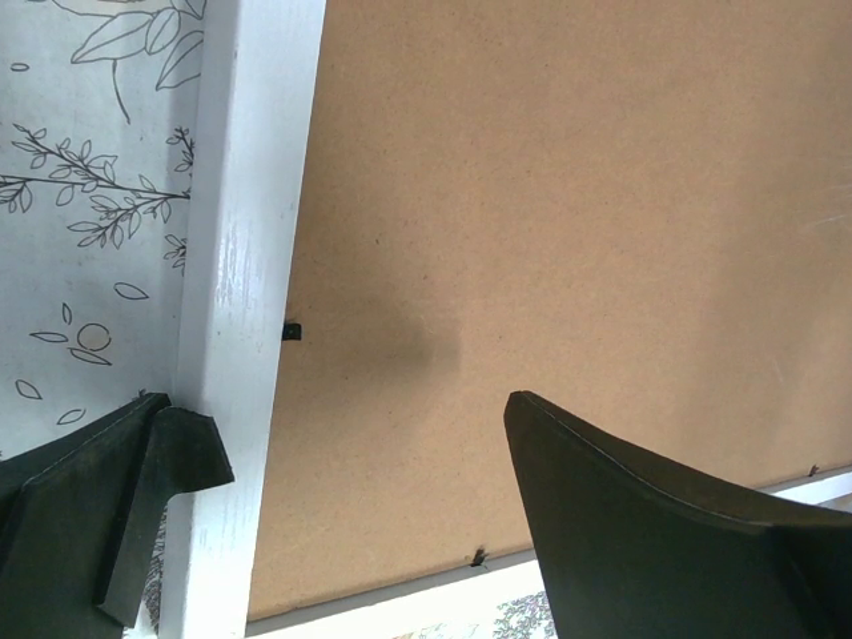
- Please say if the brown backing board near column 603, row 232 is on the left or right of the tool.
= right
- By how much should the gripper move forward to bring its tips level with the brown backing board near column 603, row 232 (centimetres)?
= 6.6
